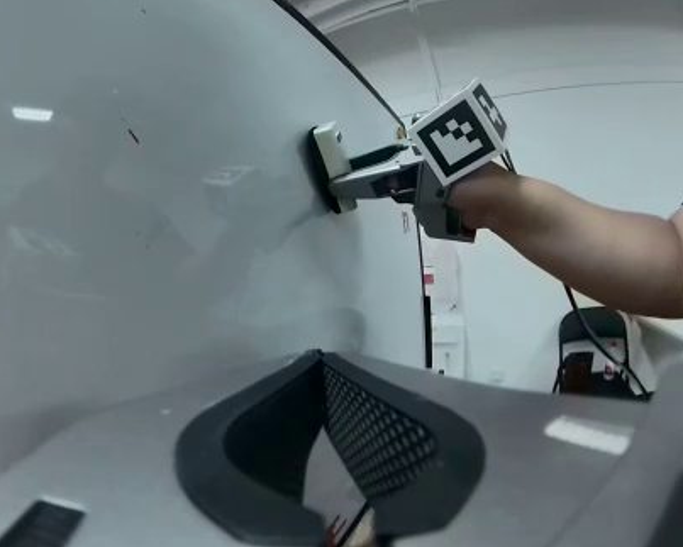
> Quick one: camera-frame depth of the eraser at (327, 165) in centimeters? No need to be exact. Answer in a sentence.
It's 29 centimeters away.
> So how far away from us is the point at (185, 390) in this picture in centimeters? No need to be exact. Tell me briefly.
16 centimeters, roughly.
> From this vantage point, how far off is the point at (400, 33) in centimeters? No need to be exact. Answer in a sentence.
I'd say 143 centimeters.
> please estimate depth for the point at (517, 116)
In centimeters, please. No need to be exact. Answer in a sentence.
The depth is 127 centimeters.
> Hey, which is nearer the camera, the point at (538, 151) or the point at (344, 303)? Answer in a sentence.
The point at (344, 303) is nearer.
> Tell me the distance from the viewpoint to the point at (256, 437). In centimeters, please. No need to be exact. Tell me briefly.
Close to 8 centimeters.
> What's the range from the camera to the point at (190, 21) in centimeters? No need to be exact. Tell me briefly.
Roughly 14 centimeters.
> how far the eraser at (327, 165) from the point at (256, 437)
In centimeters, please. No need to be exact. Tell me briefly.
Somewhere around 28 centimeters.
